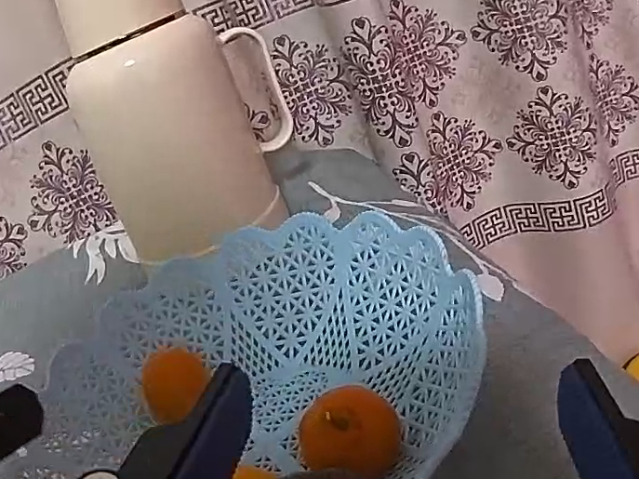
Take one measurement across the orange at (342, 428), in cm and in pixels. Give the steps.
Real span: about 3.7 cm
Opposite edges: (300, 420), (400, 440)
Apparent span = sqrt((400 - 300)^2 + (440 - 420)^2) = 102 px
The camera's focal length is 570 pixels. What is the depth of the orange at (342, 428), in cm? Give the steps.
Distance = focal length * real span / apparent span = 570 * 3.7 / 102 = 20.7 cm
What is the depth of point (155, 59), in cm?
33.6
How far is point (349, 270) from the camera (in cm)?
28.6
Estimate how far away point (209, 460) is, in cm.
9.0
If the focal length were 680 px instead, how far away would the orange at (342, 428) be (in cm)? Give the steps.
Distance = focal length * real span / apparent span = 680 * 3.7 / 102 = 24.7 cm
